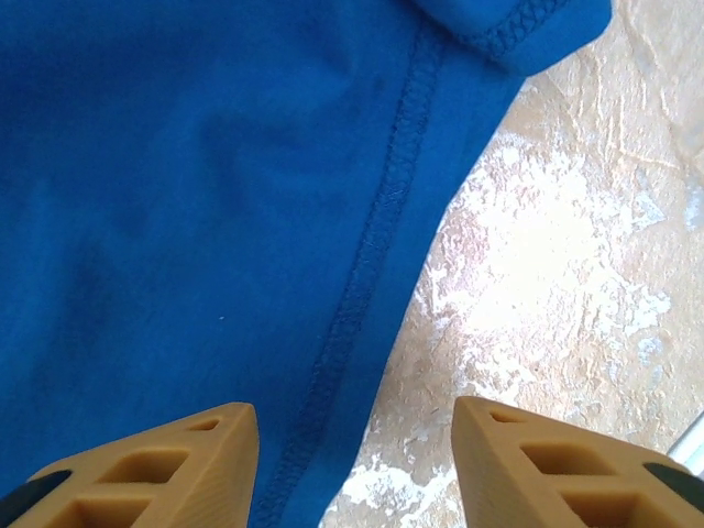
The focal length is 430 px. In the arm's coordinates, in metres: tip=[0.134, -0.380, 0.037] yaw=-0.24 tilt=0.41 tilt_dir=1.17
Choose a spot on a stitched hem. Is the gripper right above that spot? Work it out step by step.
Stitched hem: at (304, 440)
Going straight down, the gripper lands at: (345, 387)
Offset right in the picture ≈ -0.011 m
Offset up in the picture ≈ -0.014 m
Picture right, in the arm's axes = (cos(yaw), sin(yaw)) = (cos(-0.24), sin(-0.24)) = (0.971, -0.238)
Picture up, in the arm's axes = (-sin(yaw), cos(yaw)) = (0.238, 0.971)
Move = offset right * picture right + offset up * picture up = -0.011 * (0.971, -0.238) + (-0.014) * (0.238, 0.971) = (-0.014, -0.011) m
Target = tip + move = (0.134, -0.380) + (-0.014, -0.011) = (0.120, -0.391) m
Length of the move = sqrt((-0.014)^2 + (-0.011)^2) = 0.018 m
Lined up (within 0.02 m)? 0.018 < 0.02, so yes
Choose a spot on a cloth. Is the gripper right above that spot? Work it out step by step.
Cloth: at (231, 175)
Going straight down, the gripper lands at: (345, 387)
Offset right in the picture ≈ -0.029 m
Offset up in the picture ≈ 0.055 m
Picture right, in the arm's axes = (cos(yaw), sin(yaw)) = (cos(-0.24), sin(-0.24)) = (0.971, -0.238)
Picture up, in the arm's axes = (-sin(yaw), cos(yaw)) = (0.238, 0.971)
Move = offset right * picture right + offset up * picture up = -0.029 * (0.971, -0.238) + 0.055 * (0.238, 0.971) = (-0.015, 0.060) m
Target = tip + move = (0.134, -0.380) + (-0.015, 0.060) = (0.119, -0.320) m
Length of the move = sqrt((-0.015)^2 + 0.060^2) = 0.062 m
Lined up (within 0.02 m)? 0.062 >= 0.02, so no
